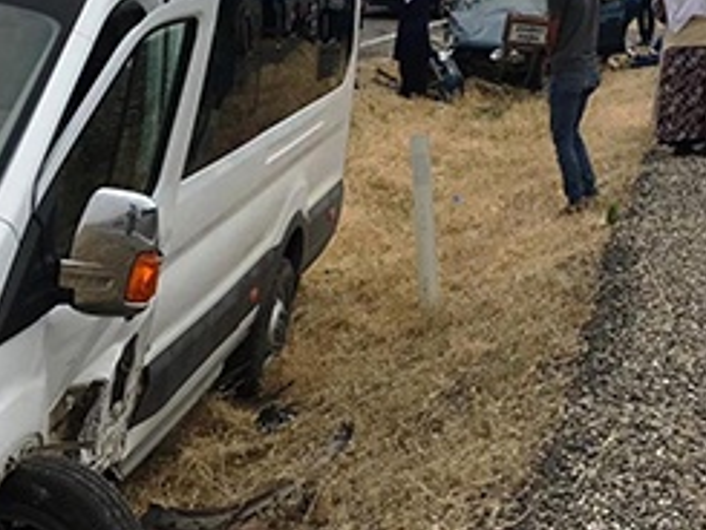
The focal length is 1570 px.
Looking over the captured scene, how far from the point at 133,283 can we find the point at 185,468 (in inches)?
92.8

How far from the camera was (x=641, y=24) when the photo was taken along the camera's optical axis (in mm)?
25322

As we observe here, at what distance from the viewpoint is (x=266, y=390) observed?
24.9 ft

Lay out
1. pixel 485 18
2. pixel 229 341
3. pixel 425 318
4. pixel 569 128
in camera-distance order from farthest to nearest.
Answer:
1. pixel 485 18
2. pixel 569 128
3. pixel 425 318
4. pixel 229 341

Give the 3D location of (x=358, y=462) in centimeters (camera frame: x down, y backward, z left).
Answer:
(77, -611, -2)

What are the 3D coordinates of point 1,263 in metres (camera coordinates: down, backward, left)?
(0.00, -3.79, 0.84)

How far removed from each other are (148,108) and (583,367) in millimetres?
2284

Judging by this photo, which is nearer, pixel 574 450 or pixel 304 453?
pixel 574 450

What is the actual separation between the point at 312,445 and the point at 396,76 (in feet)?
46.7

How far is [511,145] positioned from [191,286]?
34.0 feet

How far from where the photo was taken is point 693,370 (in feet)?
20.0

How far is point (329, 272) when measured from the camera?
33.8 feet

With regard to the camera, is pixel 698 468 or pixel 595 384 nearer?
pixel 698 468

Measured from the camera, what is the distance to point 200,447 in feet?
21.8

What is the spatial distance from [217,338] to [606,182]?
610 cm

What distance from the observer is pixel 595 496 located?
4.81m

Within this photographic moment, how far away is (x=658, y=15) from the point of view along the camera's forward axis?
24.9 m

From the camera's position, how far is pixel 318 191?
7971 millimetres

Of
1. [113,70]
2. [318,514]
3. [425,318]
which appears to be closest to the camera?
[113,70]

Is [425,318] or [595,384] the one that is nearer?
[595,384]

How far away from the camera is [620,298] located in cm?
737

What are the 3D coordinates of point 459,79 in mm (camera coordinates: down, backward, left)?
(-2307, -19352, -1324)

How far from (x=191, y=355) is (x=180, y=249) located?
0.51 metres
